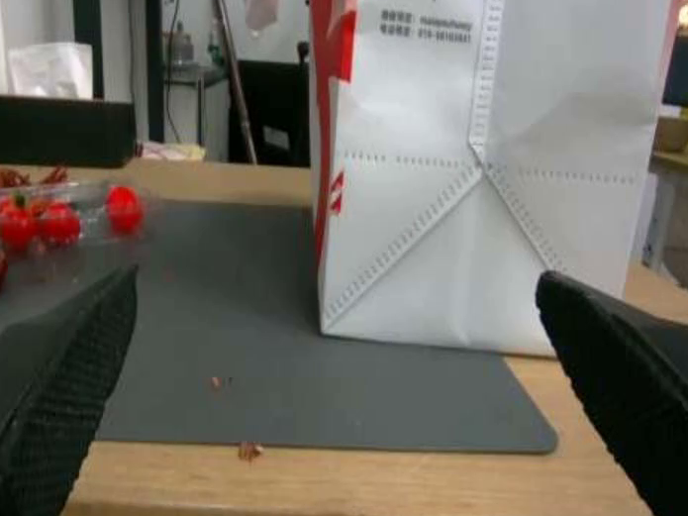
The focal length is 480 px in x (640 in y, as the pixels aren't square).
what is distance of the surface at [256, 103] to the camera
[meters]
2.725 meters
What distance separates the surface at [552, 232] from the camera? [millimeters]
321 millimeters
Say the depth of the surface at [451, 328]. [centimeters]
33.5 centimeters
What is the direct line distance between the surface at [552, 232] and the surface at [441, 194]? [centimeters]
7.5 centimeters
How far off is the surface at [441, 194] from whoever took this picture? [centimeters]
31.1 centimeters
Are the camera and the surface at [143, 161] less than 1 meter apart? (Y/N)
Y
